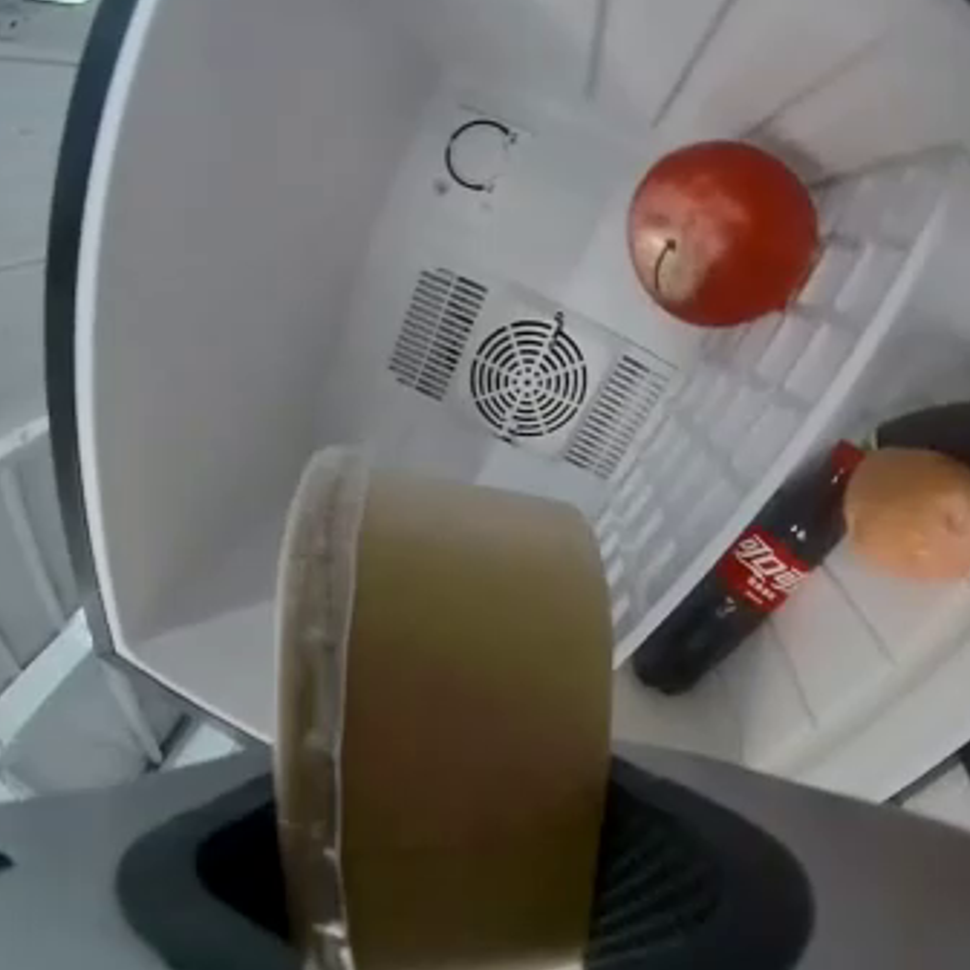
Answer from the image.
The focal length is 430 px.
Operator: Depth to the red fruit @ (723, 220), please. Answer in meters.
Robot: I'd estimate 0.127 m.
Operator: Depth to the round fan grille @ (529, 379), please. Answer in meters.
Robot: I'd estimate 0.285 m.
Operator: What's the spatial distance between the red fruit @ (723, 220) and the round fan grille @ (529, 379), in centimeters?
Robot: My estimate is 16.6 cm.
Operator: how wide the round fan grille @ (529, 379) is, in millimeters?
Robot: I'd estimate 79 mm.
